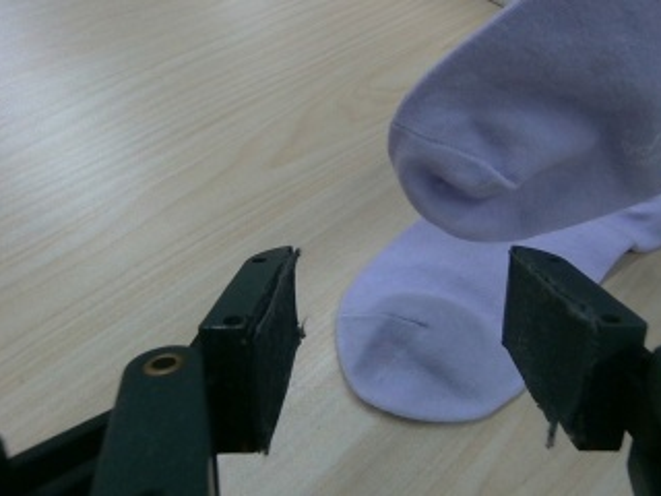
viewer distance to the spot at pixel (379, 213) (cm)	22
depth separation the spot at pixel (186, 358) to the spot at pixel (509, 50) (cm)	5
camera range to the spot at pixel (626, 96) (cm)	12
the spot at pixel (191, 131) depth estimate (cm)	26
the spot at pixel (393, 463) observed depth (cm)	15
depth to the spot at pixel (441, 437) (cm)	16
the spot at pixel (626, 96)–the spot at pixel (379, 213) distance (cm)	12
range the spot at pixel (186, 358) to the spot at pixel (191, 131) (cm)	21
